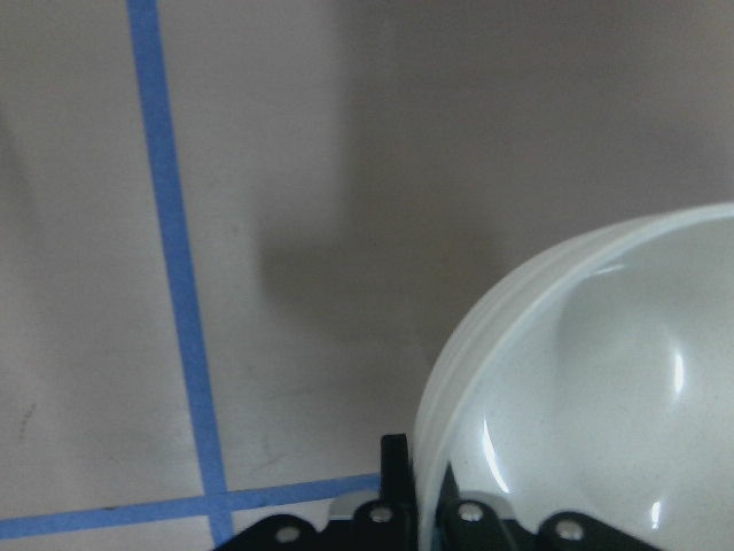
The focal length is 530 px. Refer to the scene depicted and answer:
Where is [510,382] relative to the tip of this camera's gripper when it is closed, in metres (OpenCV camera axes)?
(0.042, -0.016, 0.046)

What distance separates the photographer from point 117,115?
19.7 centimetres

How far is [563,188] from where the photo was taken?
0.236 meters

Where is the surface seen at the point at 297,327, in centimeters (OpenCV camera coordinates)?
(-3.2, 2.3, 22.9)

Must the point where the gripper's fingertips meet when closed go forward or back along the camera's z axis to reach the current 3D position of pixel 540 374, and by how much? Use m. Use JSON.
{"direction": "forward", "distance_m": 0.046}

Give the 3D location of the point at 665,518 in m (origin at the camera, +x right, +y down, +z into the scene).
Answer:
(0.111, 0.092, 0.200)

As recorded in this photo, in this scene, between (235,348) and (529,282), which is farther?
(235,348)

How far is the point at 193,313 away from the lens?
0.219m

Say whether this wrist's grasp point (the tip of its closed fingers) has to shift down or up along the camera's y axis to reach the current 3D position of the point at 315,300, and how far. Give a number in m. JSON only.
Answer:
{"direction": "up", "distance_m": 0.047}

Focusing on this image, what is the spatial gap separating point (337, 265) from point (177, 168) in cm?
7.4

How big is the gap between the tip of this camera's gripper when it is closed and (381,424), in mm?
87

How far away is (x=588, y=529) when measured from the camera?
0.351 feet

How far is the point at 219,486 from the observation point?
240 mm

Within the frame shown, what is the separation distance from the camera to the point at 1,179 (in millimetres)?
195

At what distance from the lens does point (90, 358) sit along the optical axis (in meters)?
0.216

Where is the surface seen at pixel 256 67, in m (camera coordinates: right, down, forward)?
(-0.044, -0.079, 0.202)

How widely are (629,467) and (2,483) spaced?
256 mm

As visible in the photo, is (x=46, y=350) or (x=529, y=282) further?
(x=46, y=350)

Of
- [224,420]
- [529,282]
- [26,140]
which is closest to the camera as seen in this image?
[529,282]

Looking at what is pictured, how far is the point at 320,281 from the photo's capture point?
226 millimetres

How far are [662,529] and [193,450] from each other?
192 mm

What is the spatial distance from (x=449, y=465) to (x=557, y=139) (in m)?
0.153

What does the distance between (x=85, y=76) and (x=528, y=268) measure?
17.0 cm

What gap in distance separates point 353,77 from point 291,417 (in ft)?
0.484

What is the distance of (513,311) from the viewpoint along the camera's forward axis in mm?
146

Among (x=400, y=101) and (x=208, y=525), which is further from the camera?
(x=208, y=525)

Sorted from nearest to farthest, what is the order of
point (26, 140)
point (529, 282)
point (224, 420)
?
point (529, 282) < point (26, 140) < point (224, 420)
